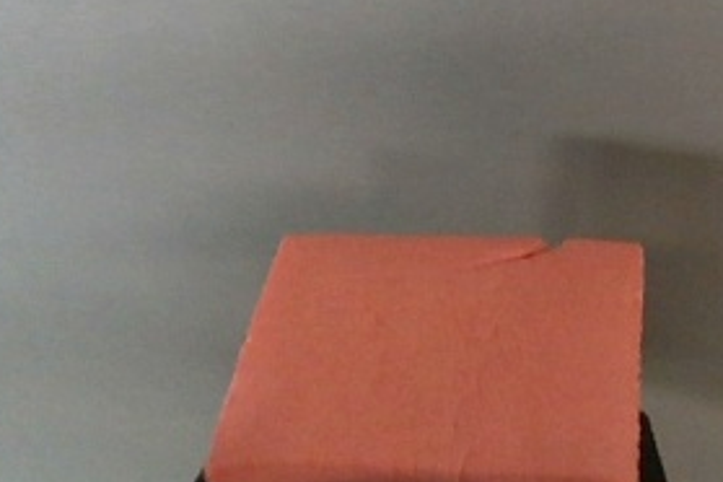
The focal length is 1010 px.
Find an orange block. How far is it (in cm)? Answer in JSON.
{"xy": [423, 470], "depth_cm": 13.7}
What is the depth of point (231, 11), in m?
0.25
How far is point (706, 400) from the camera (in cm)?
23.6
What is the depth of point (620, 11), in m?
0.21
